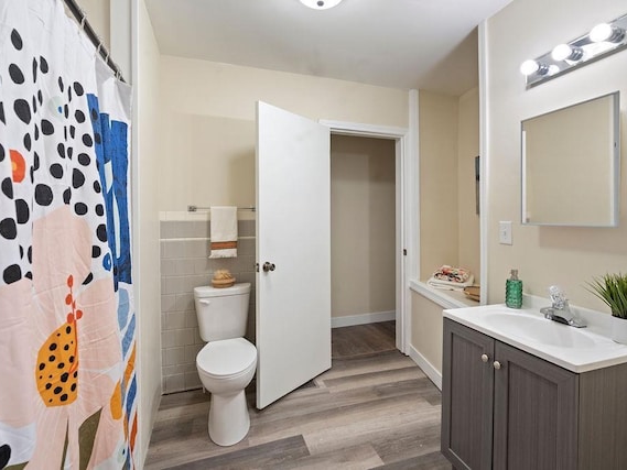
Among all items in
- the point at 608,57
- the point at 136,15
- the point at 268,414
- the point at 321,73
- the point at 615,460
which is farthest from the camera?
the point at 321,73

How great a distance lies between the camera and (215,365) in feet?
5.96

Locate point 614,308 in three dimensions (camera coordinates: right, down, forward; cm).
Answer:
(112, 27, 111)

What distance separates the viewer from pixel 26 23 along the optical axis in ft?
2.29

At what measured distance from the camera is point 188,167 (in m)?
2.36

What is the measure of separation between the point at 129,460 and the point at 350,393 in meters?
1.45

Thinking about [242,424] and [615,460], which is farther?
[242,424]

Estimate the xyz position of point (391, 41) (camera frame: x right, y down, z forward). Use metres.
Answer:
(0.52, -1.27, 2.03)

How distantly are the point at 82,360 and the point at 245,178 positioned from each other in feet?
5.68

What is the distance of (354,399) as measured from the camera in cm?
217

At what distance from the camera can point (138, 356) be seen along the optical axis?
1.60 metres

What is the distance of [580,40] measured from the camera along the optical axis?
1.29 m

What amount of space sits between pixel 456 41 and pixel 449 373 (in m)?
2.04

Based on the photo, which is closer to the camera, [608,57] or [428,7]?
[608,57]

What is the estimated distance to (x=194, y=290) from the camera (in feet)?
7.28

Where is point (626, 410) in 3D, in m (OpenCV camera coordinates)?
(1.06, 0.59, 1.01)

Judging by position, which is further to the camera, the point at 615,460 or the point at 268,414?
the point at 268,414

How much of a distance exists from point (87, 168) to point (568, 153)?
1.86 m

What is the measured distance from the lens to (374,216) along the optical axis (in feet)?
12.3

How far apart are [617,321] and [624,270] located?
0.22 meters

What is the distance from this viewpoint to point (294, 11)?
1.76m

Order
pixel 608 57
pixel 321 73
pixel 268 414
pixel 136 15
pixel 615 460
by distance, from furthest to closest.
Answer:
1. pixel 321 73
2. pixel 268 414
3. pixel 136 15
4. pixel 608 57
5. pixel 615 460

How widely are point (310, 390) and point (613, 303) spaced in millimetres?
1885
